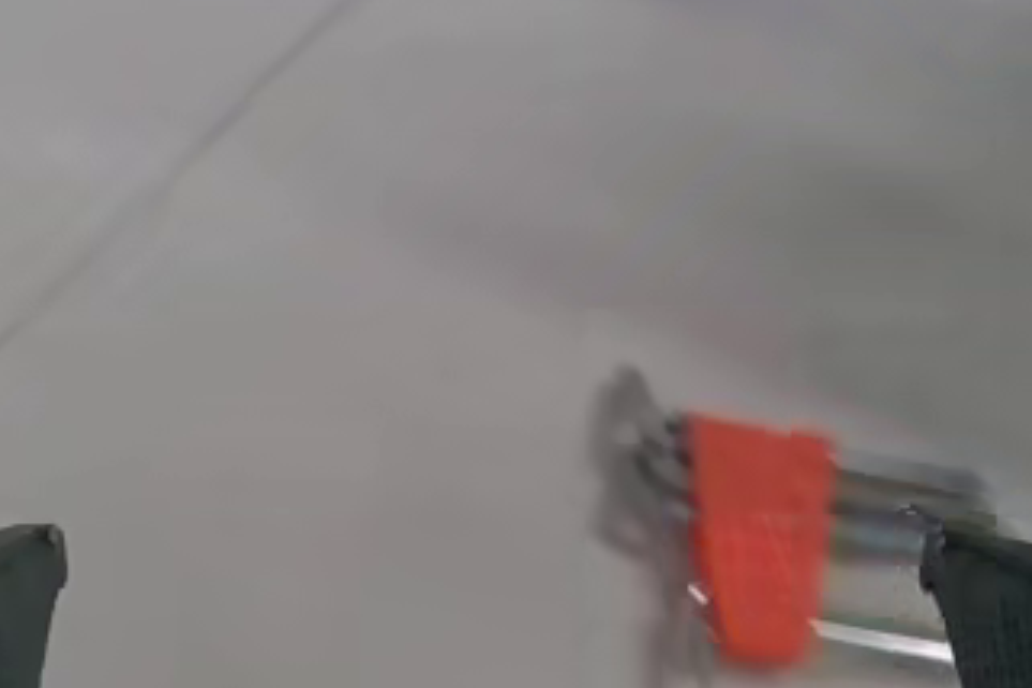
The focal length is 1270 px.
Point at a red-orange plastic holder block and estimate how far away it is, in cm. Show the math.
Position in the image: (760, 480)
Edge pixels: (696, 541), (827, 541)
Size in pixels = 827 - 696 = 131 px
Real size ≈ 2.3 cm
Distance = focal length · real size / size in pixels = 1270 · 2.3 / 131 = 22.3 cm
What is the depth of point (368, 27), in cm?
33.4
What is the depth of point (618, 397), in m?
0.25
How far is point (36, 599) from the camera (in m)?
0.09
